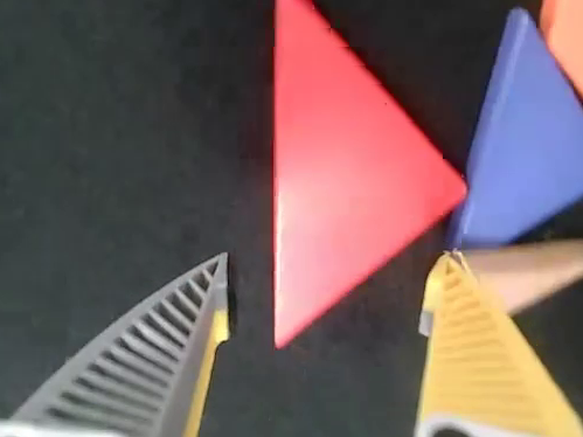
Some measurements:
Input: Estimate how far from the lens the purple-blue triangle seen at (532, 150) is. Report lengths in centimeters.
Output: 13.0
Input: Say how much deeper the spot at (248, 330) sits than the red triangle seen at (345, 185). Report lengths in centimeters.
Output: 2.6
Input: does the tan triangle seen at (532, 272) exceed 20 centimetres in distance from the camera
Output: No
